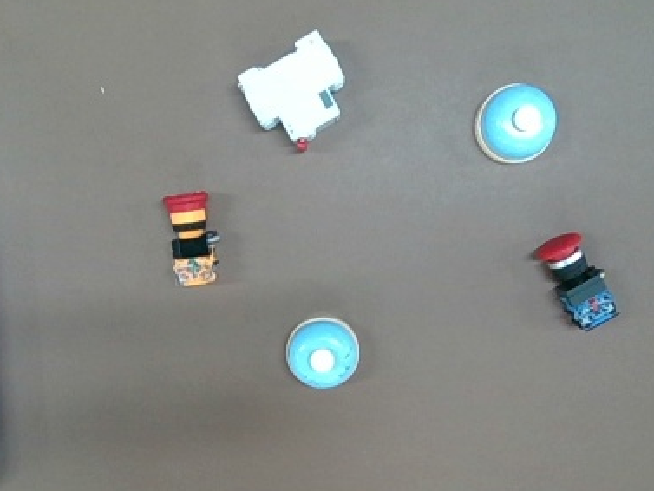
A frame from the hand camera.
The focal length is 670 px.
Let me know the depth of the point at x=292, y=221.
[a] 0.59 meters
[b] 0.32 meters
a
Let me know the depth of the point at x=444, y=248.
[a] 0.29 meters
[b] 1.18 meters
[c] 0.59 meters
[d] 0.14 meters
c
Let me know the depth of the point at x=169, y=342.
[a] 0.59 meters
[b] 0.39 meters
a
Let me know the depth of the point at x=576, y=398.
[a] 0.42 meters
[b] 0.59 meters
b
